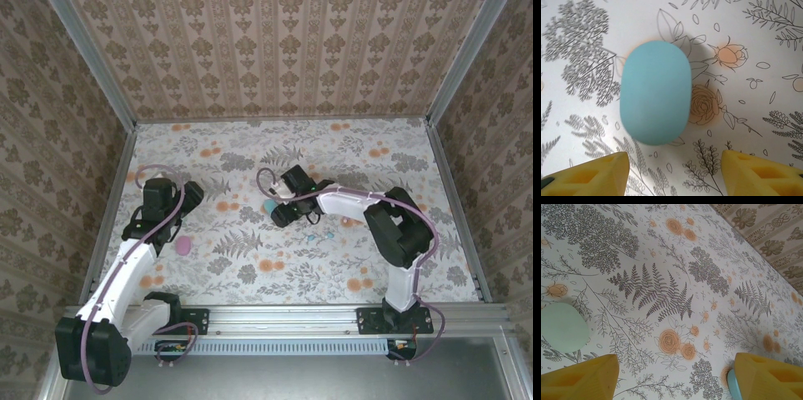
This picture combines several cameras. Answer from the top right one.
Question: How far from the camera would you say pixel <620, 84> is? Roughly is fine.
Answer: 12 cm

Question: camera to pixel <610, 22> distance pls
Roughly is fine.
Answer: 12 cm

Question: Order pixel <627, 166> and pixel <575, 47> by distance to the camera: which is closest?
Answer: pixel <627, 166>

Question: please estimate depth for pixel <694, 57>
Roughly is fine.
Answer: 11 cm

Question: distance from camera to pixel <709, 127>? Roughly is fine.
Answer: 11 cm

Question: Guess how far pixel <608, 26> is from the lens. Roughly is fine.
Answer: 12 cm

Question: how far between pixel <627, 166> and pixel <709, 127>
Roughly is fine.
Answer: 6 cm

